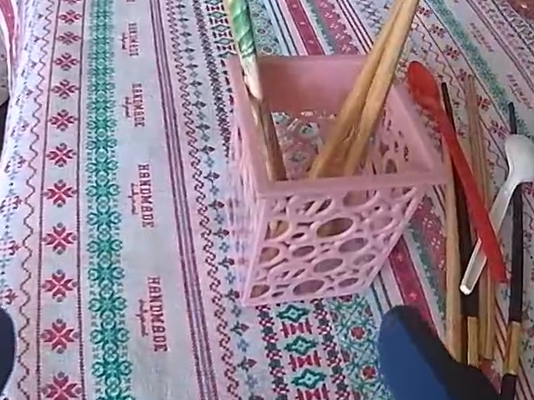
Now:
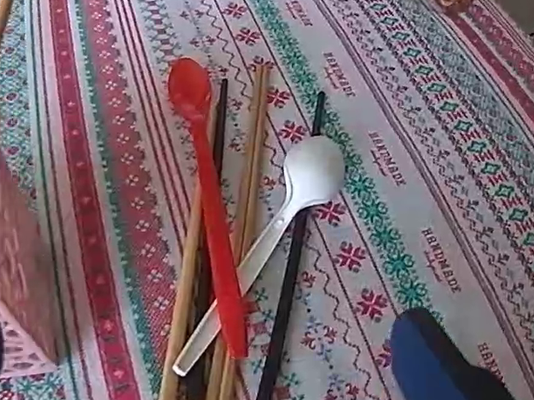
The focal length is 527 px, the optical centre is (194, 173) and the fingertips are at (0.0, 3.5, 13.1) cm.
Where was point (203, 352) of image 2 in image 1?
[478, 276]
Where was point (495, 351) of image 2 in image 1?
out of view
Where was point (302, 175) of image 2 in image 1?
[517, 159]
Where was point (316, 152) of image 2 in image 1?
[524, 145]
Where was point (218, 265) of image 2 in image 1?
[477, 214]
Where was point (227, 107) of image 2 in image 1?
[450, 105]
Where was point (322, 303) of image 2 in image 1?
out of view
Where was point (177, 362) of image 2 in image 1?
[462, 283]
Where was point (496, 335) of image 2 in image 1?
out of view
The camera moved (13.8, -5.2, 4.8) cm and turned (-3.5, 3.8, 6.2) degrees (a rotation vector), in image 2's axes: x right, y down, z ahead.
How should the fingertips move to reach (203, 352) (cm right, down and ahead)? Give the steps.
Match in image 1: (478, 276)
Lens distortion: too large to triangulate
Depth ~ 22.4 cm
Right of the camera ~ 0.4 cm
Down from the camera ~ 7.9 cm
Offset = (right, down, depth) - fingertips = (0.4, 7.9, 22.4) - (0.0, 3.5, 13.1) = (0.4, 4.4, 9.3) cm
Would closing now pinch that exact spot? no
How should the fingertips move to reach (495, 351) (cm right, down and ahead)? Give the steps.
Match in image 1: out of view, so can't triangulate
Depth ~ 22.1 cm
Right of the camera ~ 15.1 cm
Down from the camera ~ 8.9 cm
Offset = (right, down, depth) - fingertips = (15.1, 8.9, 22.1) - (0.0, 3.5, 13.1) = (15.1, 5.4, 9.0) cm
Would closing now pinch that exact spot? no
